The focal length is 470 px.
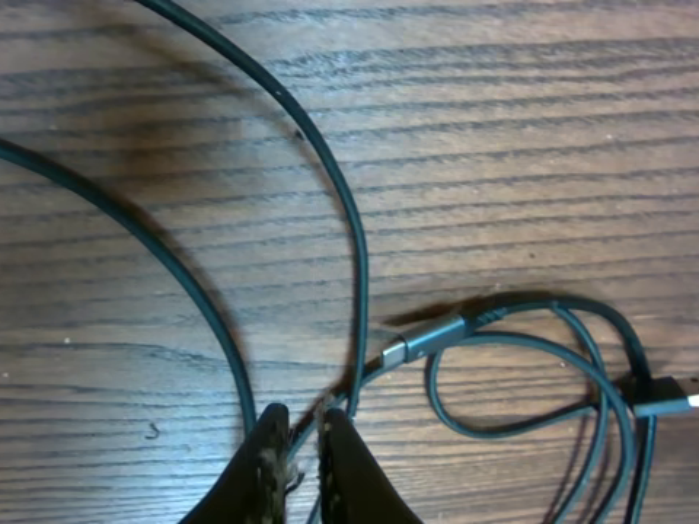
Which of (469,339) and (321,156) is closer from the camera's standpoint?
(321,156)

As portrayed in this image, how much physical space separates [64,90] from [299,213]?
67 mm

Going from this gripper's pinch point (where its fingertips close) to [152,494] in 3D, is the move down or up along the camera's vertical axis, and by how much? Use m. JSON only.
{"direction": "down", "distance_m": 0.042}

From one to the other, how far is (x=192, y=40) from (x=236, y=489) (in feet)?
0.344

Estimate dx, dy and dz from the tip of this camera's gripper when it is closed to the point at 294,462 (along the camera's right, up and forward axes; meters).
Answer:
(-0.010, -0.035, 0.066)

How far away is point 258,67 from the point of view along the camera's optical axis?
0.116 m

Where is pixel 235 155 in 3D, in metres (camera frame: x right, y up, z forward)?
(-0.031, 0.029, 0.127)

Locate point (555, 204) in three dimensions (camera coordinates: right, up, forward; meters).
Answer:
(0.067, 0.019, 0.161)

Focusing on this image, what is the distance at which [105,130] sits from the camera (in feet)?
0.379

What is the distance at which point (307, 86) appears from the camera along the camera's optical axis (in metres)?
0.127

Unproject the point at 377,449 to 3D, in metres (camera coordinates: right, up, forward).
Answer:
(0.010, -0.067, 0.169)

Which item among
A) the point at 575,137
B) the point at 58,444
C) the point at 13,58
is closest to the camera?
the point at 13,58

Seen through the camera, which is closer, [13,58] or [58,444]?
[13,58]

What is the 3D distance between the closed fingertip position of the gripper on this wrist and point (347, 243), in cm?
6.3

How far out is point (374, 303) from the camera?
0.498 ft

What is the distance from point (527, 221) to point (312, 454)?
0.350 feet

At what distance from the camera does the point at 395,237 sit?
14.8 centimetres

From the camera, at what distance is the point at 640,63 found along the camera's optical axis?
155 mm

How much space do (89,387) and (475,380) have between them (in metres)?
0.127

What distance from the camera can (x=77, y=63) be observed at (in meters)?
0.110

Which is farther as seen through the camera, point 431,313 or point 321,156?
point 431,313

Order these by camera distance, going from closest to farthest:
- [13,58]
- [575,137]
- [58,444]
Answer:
[13,58]
[58,444]
[575,137]

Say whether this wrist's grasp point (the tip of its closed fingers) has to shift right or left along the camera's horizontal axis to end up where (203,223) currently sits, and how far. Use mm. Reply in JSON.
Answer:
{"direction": "left", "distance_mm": 32}

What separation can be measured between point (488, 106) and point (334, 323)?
0.081m

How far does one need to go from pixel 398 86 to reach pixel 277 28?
1.45 inches

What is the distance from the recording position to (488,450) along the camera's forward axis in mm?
184

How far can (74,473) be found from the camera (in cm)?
13.9
